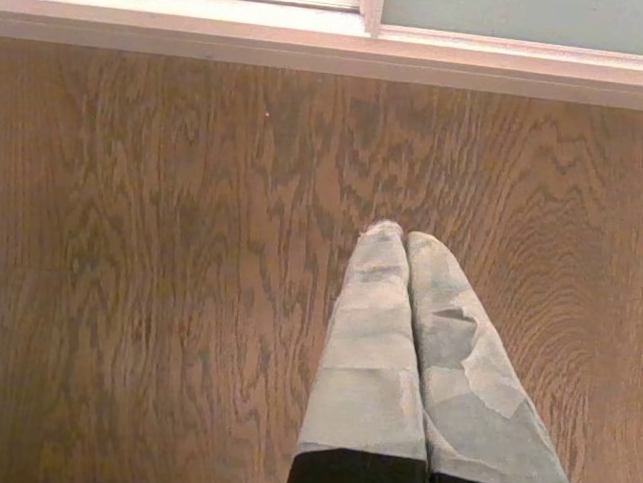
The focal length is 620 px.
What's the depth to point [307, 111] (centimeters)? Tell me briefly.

Looks like 62.2 centimeters.

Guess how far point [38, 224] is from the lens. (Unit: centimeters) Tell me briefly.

It's about 61.0 centimeters away.

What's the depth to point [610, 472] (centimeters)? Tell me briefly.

Roughly 59.1 centimeters from the viewpoint.

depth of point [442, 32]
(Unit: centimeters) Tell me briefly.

The depth is 55.3 centimeters.

